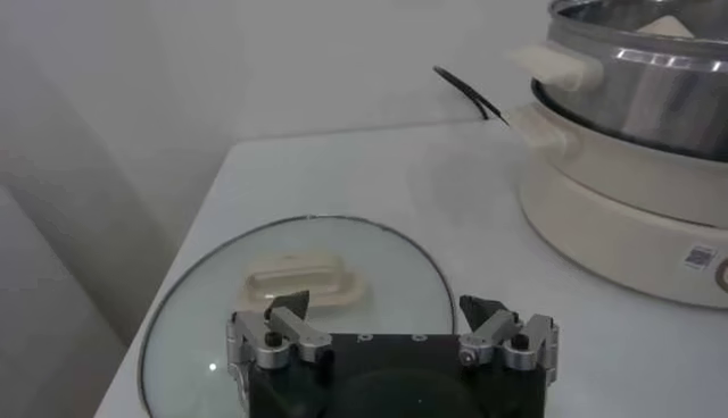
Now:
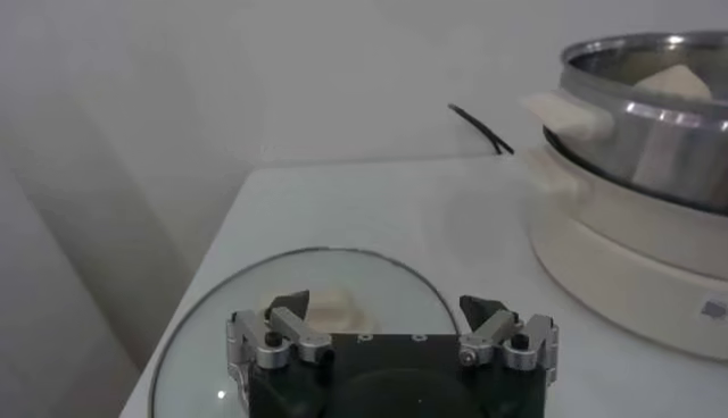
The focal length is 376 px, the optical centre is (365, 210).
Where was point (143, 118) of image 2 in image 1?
[115, 91]
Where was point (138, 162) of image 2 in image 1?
[112, 138]
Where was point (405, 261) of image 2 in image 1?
[394, 227]
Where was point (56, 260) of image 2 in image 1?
[32, 243]
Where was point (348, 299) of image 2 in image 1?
[338, 263]
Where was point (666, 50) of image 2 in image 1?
[653, 3]
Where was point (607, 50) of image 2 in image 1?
[594, 3]
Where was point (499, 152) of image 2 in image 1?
[486, 117]
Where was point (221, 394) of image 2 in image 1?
[212, 366]
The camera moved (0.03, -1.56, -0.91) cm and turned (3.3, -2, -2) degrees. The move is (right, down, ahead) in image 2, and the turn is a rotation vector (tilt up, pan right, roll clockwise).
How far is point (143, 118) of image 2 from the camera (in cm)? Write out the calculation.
Same point in image 1: (115, 91)
Lens distortion: small
Corrected for the turn = (115, 91) rotated by (-3.3, 2, 2) degrees = (141, 109)
Parallax in y = 109 - 118 = -9 px, too small to triangulate
Estimated depth ~ 61.6 cm
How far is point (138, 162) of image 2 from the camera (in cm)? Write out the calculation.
Same point in image 1: (112, 138)
Lens distortion: small
Corrected for the turn = (112, 138) rotated by (-3.3, 2, 2) degrees = (135, 153)
Parallax in y = 153 - 162 = -9 px, too small to triangulate
Estimated depth ~ 65.7 cm
